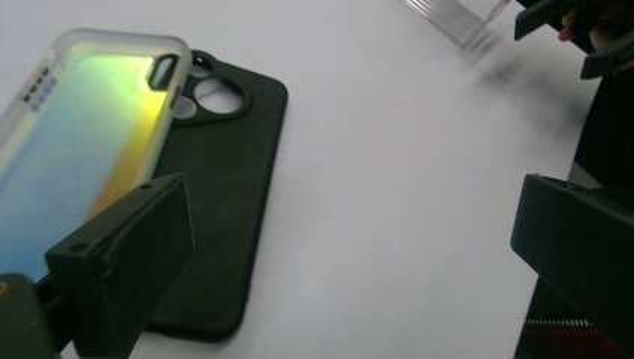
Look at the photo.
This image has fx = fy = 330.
Could you check which is nearer to the camera, the surface at <226, 177> or the surface at <407, 26>? Tell me briefly.
Closer: the surface at <226, 177>
Tell me the distance between the camera and the surface at <322, 84>. Use millimeters. Roughly is fine. Tell me briefly.
252 millimeters, roughly.
Which one's further back, the surface at <579, 332> or the surface at <239, 171>? Tell me briefly.
Farther: the surface at <579, 332>
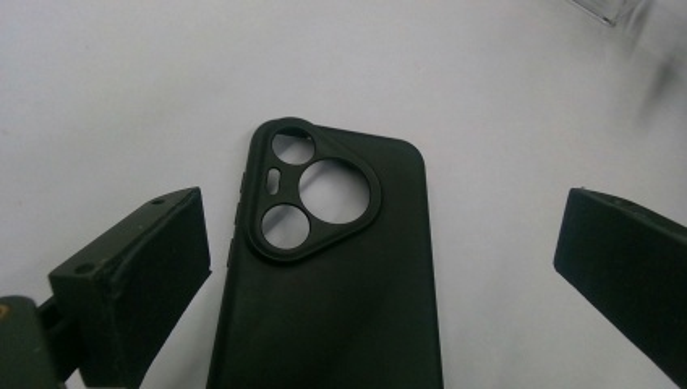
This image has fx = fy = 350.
Could you check which is nearer to the camera, the surface at <350, 290> or the surface at <94, 42>? Tell me briefly.
Closer: the surface at <350, 290>
Tell me the distance between the camera and the surface at <295, 205>. Use millimeters. Roughly is fine. Tell me briefly.
134 millimeters, roughly.
Which one's further back, the surface at <550, 182> or the surface at <200, 347>? Tell me briefly.
Farther: the surface at <550, 182>
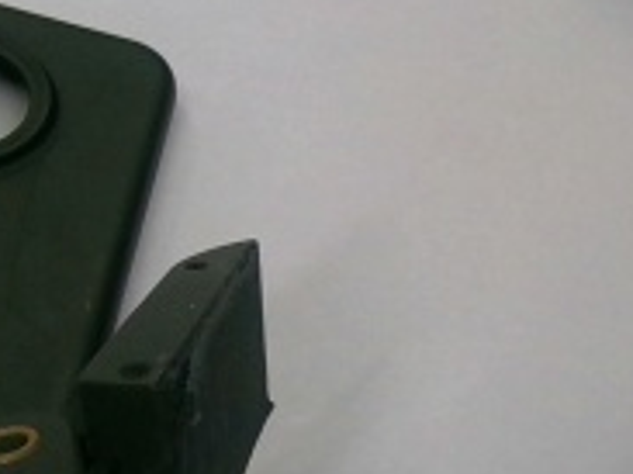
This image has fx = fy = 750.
Could you check which is nearer to the camera, the surface at <441, 420> or the surface at <306, 133>? Tell me briefly.
Closer: the surface at <441, 420>
Tell me the distance between the camera and the surface at <378, 396>. Use millimeters. Roughly is fine. Tell me briefly.
168 millimeters, roughly.
Which one's further back, the surface at <454, 223> or the surface at <361, 406>? Tell me briefly.
Farther: the surface at <454, 223>
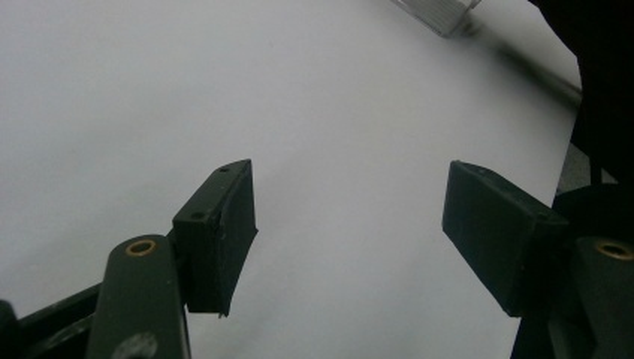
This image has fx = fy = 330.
Could you check which is nearer to the camera, the surface at <522, 174> or the surface at <278, 156>? Tell me briefly.
Closer: the surface at <278, 156>
Tell me the distance between the camera and the surface at <17, 69>. Use millimeters. Roughly is fine. Tell me briefly.
178 millimeters, roughly.
Which one's further back, the surface at <12, 180> or the surface at <492, 71>? Tell me briefly.
Farther: the surface at <492, 71>
